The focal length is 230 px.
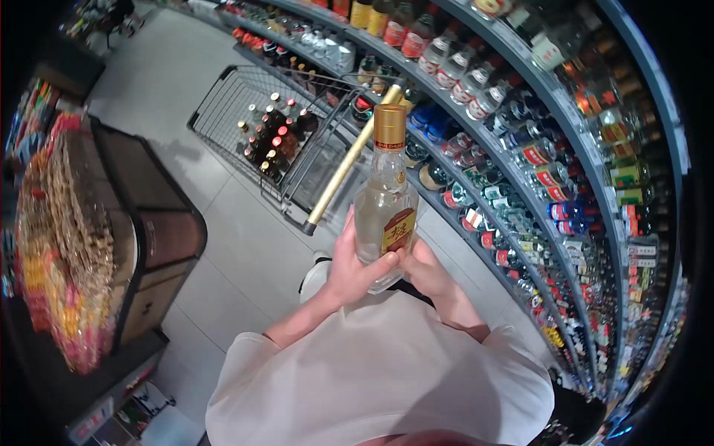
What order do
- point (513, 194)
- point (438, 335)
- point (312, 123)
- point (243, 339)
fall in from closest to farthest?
point (438, 335), point (243, 339), point (513, 194), point (312, 123)

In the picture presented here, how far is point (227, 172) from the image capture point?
135.7 cm

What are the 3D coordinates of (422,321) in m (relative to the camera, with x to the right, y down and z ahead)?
(0.113, 0.145, 0.311)

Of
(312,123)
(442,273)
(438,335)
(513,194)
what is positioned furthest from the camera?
(312,123)

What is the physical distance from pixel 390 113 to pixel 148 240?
3.993ft

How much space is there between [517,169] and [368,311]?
698mm

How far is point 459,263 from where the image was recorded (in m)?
1.469

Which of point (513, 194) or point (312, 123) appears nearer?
point (513, 194)

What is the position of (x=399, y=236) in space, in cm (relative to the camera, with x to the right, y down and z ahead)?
(6.5, 1.3, 28.3)

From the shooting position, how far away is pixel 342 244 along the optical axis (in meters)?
0.319

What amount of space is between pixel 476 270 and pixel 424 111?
1.169m

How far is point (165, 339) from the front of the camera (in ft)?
4.556

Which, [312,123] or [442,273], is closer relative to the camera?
[442,273]

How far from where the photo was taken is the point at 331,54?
847 mm

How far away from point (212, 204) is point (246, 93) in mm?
806

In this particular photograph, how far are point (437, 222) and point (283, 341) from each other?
51.78 inches

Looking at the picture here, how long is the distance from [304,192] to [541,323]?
2128mm

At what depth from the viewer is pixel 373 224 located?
26.2 centimetres

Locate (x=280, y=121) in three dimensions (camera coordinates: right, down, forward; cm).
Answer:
(-28.5, -44.6, 88.3)

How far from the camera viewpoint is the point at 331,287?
13.30 inches

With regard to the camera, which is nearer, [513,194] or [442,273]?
[442,273]

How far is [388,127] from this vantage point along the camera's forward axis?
20.6cm

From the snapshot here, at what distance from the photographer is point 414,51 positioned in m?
0.553
